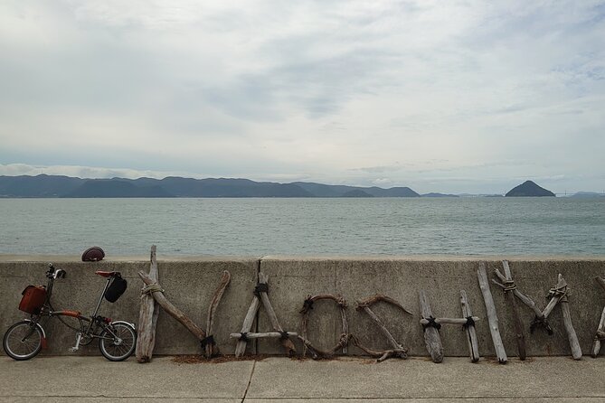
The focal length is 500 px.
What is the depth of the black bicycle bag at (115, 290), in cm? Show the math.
Opposite edges: (123, 277), (108, 302)
True span ≈ 36.7 cm
Span in pixels = sqrt((123 - 108)^2 + (302 - 277)^2) = 29 px
Depth = focal length * true span / span in pixels = 500 * 36.7 / 29 = 632.8 cm
